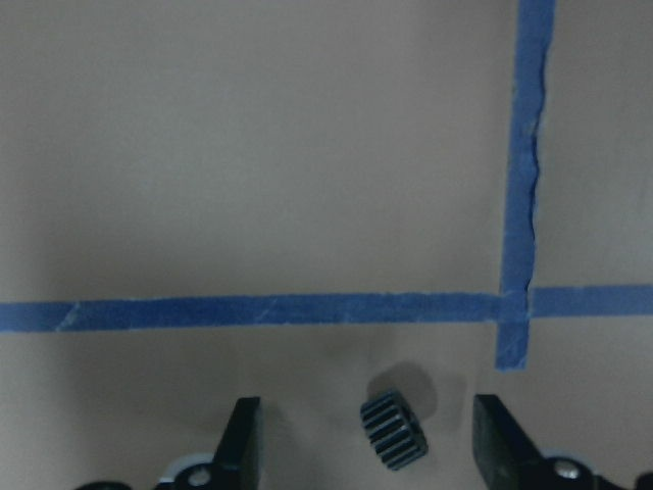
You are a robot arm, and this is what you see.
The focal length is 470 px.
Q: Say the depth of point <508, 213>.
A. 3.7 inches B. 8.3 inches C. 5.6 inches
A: C
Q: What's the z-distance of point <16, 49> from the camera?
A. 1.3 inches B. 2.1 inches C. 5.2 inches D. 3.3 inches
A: C
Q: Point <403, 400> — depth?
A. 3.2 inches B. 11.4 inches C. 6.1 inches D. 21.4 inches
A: C
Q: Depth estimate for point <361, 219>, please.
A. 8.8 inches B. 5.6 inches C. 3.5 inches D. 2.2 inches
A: B
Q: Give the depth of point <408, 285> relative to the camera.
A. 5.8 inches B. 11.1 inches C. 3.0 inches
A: A
